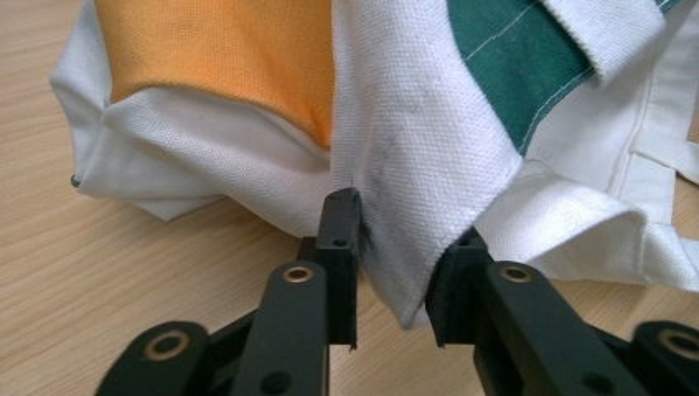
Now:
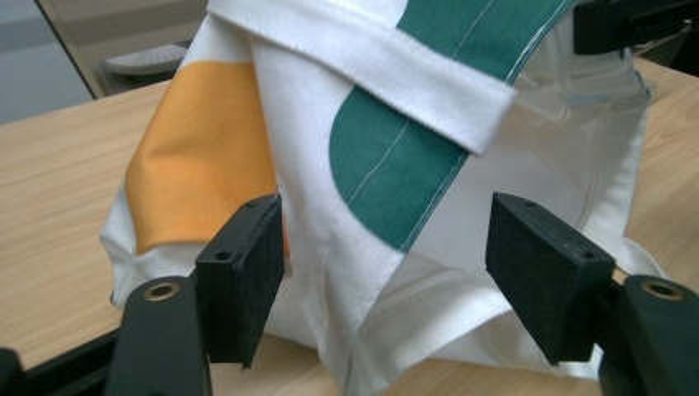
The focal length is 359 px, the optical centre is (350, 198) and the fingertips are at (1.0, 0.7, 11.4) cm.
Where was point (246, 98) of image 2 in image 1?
out of view
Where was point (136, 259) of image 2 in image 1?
[110, 109]
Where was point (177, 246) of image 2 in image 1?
[179, 94]
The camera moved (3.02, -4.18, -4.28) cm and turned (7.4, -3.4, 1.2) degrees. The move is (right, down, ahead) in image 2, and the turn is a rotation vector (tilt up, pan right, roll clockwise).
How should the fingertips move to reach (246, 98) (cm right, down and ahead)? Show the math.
Match in image 1: out of view, so can't triangulate
Estimated depth ≈ 18.7 cm
Right of the camera = (x - centre x) × depth / focal length = (246 - 350) × 18.7 / 359 = -5.4 cm
Down from the camera = (y - centre y) × depth / focal length = (98 - 198) × 18.7 / 359 = -5.2 cm
Offset = (right, down, depth) - fingertips = (-5.4, -5.2, 18.7) - (1.0, 0.7, 11.4) = (-6.4, -5.9, 7.3) cm
Would closing now pinch that exact spot? no
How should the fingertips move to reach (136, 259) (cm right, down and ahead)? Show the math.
Match in image 1: (110, 109)
Lens distortion: small
With the camera's turn undone = (110, 109) rotated by (-7.4, 3.4, -1.2) degrees = (143, 164)
Parallax in y = 164 - 259 = -95 px
Pixels from centre = 164 - 198 = -34 px
Depth = (focal length × move down - pixels from centre × move ahead) / parallax = (359 × (-4.18) - (-34) × (-4.28)) / (-95) = (-1500.62 - 145.52) / (-95) = -1646.14 / (-95) = 17.3 cm
Right of the camera = (x - centre x) × depth / focal length = (136 - 350) × 17.3 / 359 = -10.3 cm
Down from the camera = (y - centre y) × depth / focal length = (259 - 198) × 17.3 / 359 = 2.9 cm
Offset = (right, down, depth) - fingertips = (-10.3, 2.9, 17.3) - (1.0, 0.7, 11.4) = (-11.3, 2.2, 5.9) cm
Would closing now pinch that exact spot? no
